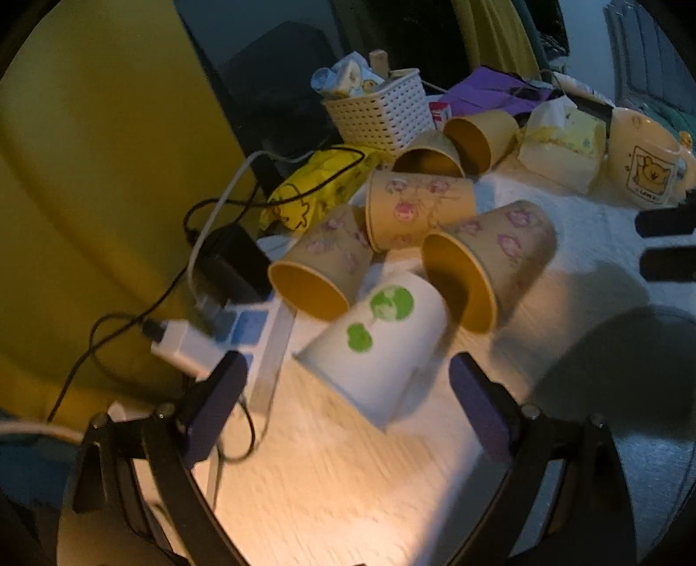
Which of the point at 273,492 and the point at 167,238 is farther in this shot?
the point at 167,238

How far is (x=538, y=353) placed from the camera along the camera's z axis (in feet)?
0.46

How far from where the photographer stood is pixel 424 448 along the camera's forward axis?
13.8cm

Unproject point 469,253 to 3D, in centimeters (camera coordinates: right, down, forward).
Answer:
(6.3, -1.5, 12.8)

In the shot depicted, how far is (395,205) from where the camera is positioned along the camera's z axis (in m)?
0.19

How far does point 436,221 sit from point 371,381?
0.406 ft

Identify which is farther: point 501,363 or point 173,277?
point 173,277

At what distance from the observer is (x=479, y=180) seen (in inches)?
10.00

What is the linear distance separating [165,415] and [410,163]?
0.828 ft

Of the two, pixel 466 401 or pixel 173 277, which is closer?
pixel 466 401

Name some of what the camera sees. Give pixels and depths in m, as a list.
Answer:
- white power strip (243, 328): 0.219 m
- white paper cup (378, 345): 0.128 m
- white lattice basket (383, 113): 0.243 m

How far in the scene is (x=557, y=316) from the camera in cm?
14.6

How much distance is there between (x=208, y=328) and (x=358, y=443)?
161 millimetres

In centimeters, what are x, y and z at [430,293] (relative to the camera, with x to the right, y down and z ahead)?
(4.7, 0.6, 14.7)

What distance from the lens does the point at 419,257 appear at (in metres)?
0.23

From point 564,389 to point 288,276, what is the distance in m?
0.22

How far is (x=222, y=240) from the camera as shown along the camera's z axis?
197mm

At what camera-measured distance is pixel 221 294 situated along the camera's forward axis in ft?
0.73
